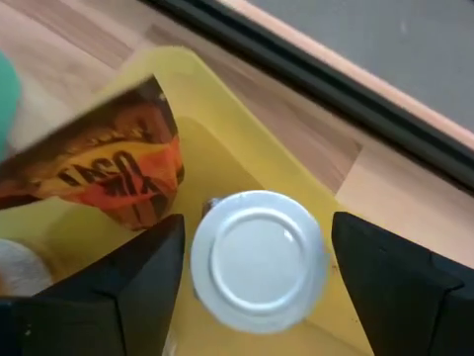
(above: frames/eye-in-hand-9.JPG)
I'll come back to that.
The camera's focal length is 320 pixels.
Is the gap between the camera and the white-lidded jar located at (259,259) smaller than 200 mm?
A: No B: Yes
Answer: B
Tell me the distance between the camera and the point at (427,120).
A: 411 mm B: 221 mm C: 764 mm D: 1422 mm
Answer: B
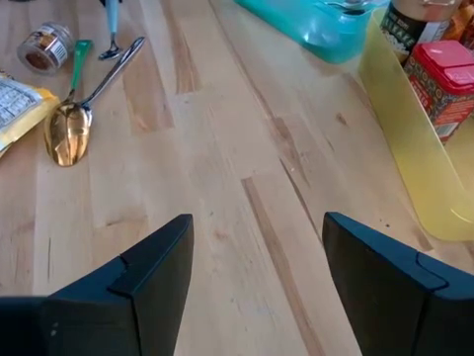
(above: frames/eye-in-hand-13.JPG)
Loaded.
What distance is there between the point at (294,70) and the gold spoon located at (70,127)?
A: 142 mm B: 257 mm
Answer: B
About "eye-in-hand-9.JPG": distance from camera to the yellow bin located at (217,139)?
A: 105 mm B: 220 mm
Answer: B
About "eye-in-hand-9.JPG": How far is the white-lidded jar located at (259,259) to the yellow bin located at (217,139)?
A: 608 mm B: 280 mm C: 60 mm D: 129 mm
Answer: D
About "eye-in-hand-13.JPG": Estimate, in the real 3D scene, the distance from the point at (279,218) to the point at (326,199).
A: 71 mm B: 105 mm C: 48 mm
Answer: C
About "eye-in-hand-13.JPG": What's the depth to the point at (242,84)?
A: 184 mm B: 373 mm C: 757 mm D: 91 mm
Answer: B
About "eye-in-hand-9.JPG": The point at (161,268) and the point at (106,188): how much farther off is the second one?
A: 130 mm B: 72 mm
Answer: B
